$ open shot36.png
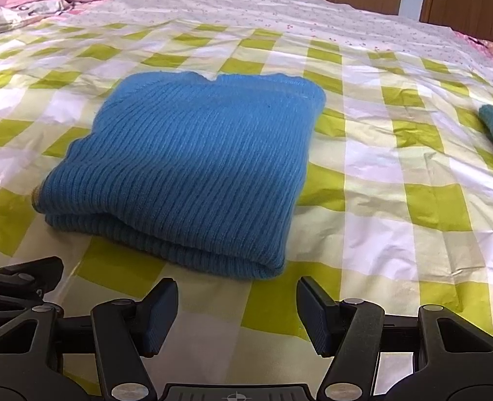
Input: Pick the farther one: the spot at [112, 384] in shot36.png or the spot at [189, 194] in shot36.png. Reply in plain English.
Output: As for the spot at [112, 384] in shot36.png and the spot at [189, 194] in shot36.png, the farther away is the spot at [189, 194] in shot36.png.
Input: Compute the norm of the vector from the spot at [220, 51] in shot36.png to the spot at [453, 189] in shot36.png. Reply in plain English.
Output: The real-world distance between the spot at [220, 51] in shot36.png and the spot at [453, 189] in shot36.png is approximately 38.6cm.
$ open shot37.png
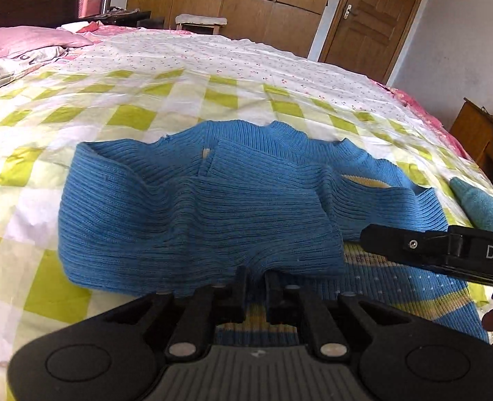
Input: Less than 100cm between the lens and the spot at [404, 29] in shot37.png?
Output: No.
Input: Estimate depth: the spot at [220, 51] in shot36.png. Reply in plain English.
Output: The camera sees the spot at [220, 51] in shot36.png at a depth of 52.0cm.
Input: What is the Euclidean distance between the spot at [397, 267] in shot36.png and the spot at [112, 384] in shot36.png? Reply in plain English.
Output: The straight-line distance between the spot at [397, 267] in shot36.png and the spot at [112, 384] in shot36.png is 21.6cm.
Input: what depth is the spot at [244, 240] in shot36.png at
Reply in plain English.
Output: The spot at [244, 240] in shot36.png is at a depth of 19.9cm.
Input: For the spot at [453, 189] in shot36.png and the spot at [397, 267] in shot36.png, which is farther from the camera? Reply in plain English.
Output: Looking at the spot at [453, 189] in shot36.png and the spot at [397, 267] in shot36.png, the one further back is the spot at [453, 189] in shot36.png.
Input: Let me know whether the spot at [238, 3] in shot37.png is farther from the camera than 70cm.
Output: Yes.
